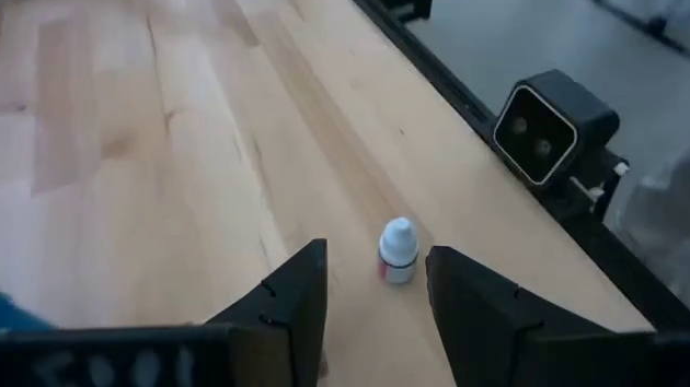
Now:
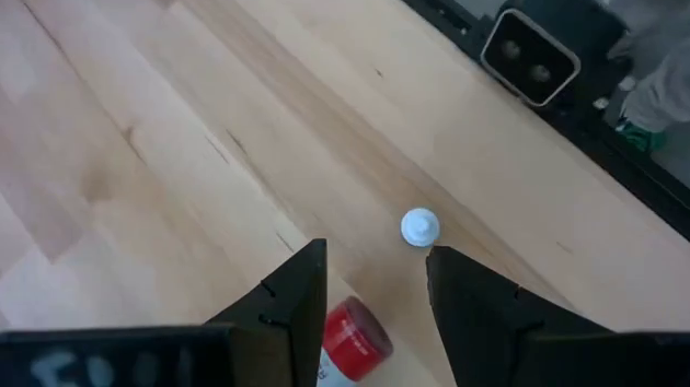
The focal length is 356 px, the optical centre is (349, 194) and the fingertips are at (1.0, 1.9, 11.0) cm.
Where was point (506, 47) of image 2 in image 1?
[515, 124]
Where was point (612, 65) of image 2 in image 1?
[607, 152]
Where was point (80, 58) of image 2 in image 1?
[165, 61]
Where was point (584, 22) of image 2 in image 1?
[584, 106]
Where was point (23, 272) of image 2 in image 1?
[1, 195]
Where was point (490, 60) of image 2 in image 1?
[500, 139]
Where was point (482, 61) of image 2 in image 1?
[493, 142]
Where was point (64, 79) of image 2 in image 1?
[143, 70]
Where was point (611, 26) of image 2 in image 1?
[608, 113]
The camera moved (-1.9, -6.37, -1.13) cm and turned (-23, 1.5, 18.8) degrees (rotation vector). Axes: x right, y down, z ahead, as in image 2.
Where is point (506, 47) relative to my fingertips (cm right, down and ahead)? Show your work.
Match in image 1: (515, 124)
Lens distortion: small
With the camera's turn undone = (515, 124) rotated by (23, -1.5, -18.8) degrees = (475, -107)
Parallax in y = -107 - 47 = -154 px
Pixels from centre = -107 - 194 = -301 px
Depth = (focal length × move down - pixels from centre × move ahead) / parallax = (356 × (-6.37) - (-301) × (-1.13)) / (-154) = (-2267.72 - 340.13) / (-154) = -2607.85 / (-154) = 16.9 cm
Right of the camera ≈ 7.6 cm
Down from the camera ≈ -7.1 cm
From the fingertips = (right, down, depth) - fingertips = (7.6, -7.1, 16.9) - (1.0, 1.9, 11.0) = (6.6, -9.0, 5.9) cm
Between the fingers? no
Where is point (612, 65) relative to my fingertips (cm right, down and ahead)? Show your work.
Match in image 1: (607, 152)
Lens distortion: small
With the camera's turn undone = (607, 152) rotated by (23, -1.5, -18.8) degrees = (585, -106)
Parallax in y = -106 - 65 = -171 px
Pixels from centre = -106 - 194 = -300 px
Depth = (focal length × move down - pixels from centre × move ahead) / parallax = (356 × (-6.37) - (-300) × (-1.13)) / (-171) = (-2267.72 - 339) / (-171) = -2606.72 / (-171) = 15.2 cm
Right of the camera ≈ 11.4 cm
Down from the camera ≈ -5.7 cm
From the fingertips = (right, down, depth) - fingertips = (11.4, -5.7, 15.2) - (1.0, 1.9, 11.0) = (10.4, -7.6, 4.2) cm
Between the fingers? no
